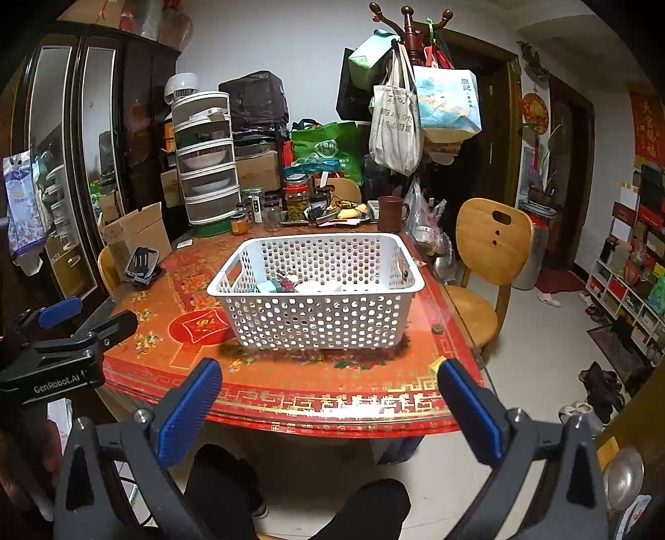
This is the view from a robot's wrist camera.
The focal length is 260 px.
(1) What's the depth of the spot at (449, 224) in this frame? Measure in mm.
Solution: About 1236 millimetres.
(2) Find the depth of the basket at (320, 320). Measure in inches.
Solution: Somewhere near 13.7 inches.
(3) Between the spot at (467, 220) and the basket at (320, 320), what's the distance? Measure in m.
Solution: They're about 1.054 metres apart.
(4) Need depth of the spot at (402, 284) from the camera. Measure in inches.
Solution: The depth is 16.4 inches.
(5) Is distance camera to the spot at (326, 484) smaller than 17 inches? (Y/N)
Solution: N
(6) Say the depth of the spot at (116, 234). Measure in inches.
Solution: It's roughly 23.5 inches from the lens.
